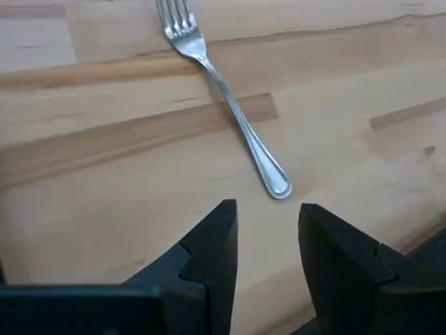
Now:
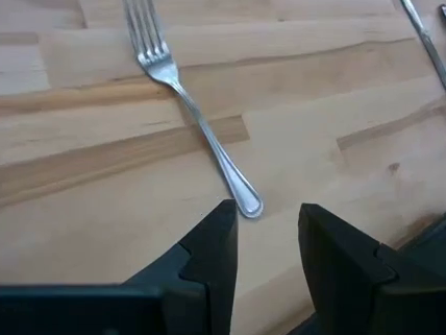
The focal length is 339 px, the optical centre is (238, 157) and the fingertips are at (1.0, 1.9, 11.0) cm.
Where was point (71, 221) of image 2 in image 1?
[97, 198]
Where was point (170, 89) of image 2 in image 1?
[197, 64]
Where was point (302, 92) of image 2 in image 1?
[335, 69]
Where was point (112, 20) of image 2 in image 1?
out of view
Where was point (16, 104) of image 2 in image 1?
[43, 79]
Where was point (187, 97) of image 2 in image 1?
[215, 73]
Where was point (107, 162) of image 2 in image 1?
[134, 139]
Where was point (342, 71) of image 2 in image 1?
[378, 47]
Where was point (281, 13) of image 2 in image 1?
out of view
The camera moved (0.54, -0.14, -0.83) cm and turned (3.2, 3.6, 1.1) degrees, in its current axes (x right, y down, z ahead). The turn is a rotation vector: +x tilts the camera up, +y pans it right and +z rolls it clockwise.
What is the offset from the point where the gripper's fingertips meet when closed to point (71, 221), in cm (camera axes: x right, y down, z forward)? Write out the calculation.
In image 1: (97, 198)
Lens distortion: small
Without the rotation = (97, 198) rotated by (-3.2, -3.6, -1.1) degrees = (71, 222)
Disparity in y = 222 - 221 = 1 px, too small to triangulate
Estimated depth ≈ 20.7 cm
Right of the camera = (x - centre x) * depth / focal length = (71 - 238) * 20.7 / 339 = -10.2 cm
Down from the camera = (y - centre y) * depth / focal length = (221 - 157) * 20.7 / 339 = 3.9 cm
From the fingertips = (right, down, depth) - fingertips = (-10.2, 3.9, 20.7) - (1.0, 1.9, 11.0) = (-11.2, 2.0, 9.7) cm
Between the fingers? no
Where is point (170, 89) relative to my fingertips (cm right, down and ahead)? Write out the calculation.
In image 1: (197, 64)
Lens distortion: small
Without the rotation = (197, 64) rotated by (-3.2, -3.6, -1.1) degrees = (174, 84)
Disparity in y = 84 - 89 = -5 px, too small to triangulate
Estimated depth ≈ 25.5 cm
Right of the camera = (x - centre x) * depth / focal length = (170 - 238) * 25.5 / 339 = -5.1 cm
Down from the camera = (y - centre y) * depth / focal length = (89 - 157) * 25.5 / 339 = -5.1 cm
From the fingertips = (right, down, depth) - fingertips = (-5.1, -5.1, 25.5) - (1.0, 1.9, 11.0) = (-6.1, -7.0, 14.5) cm
Between the fingers? no
